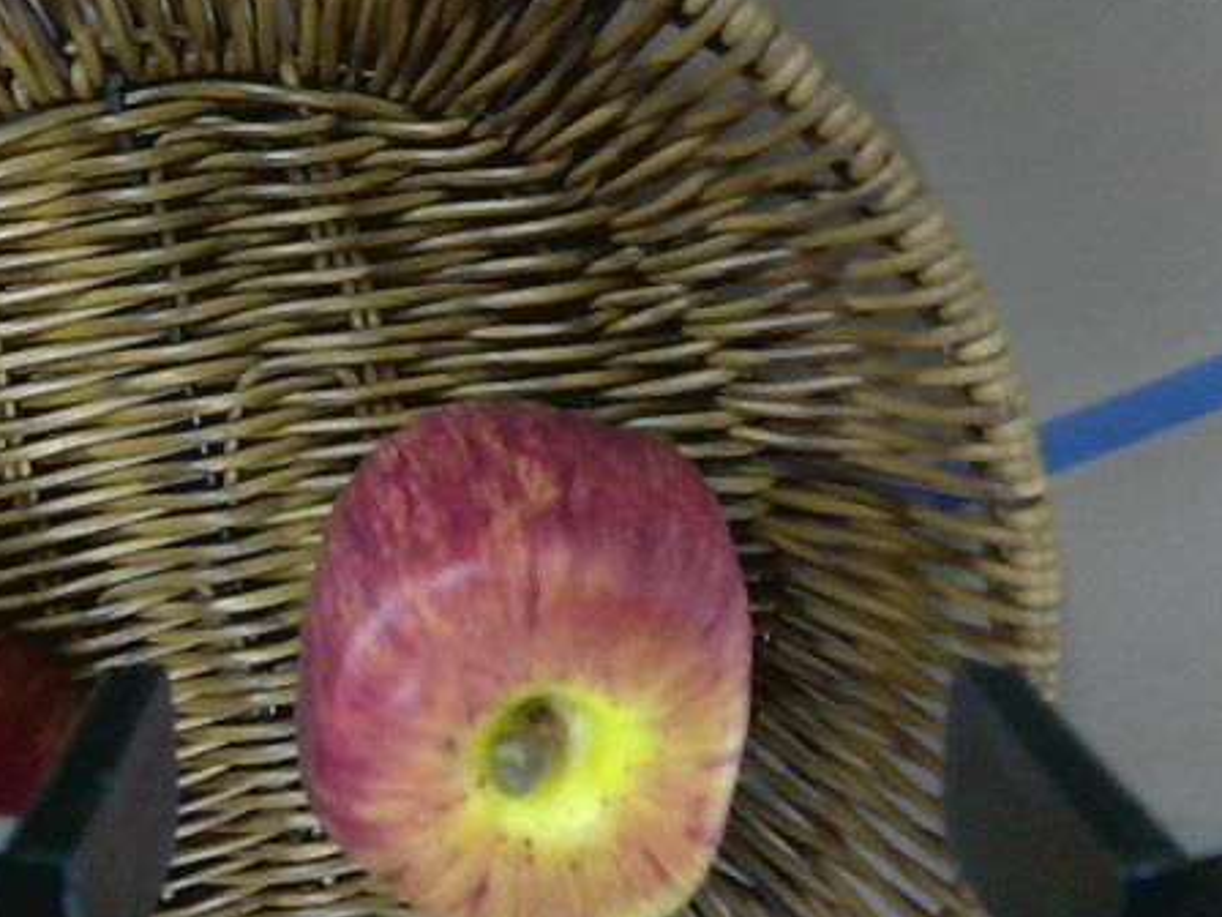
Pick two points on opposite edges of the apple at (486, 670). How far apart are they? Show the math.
Actual size ≈ 5.9 cm
Endpoints: (300, 663), (749, 682)
Apparent size = √((749 - 300)² + (682 - 663)²) = 449 px
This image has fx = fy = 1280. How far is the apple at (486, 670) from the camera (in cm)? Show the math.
Distance = focal length · actual size / apparent size = 1280 · 5.9 / 449 = 16.8 cm
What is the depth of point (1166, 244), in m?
0.218
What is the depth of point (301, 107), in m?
0.206
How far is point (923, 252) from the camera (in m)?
0.176
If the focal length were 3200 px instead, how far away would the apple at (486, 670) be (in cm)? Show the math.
Distance = focal length · actual size / apparent size = 3200 · 5.9 / 449 = 42.0 cm
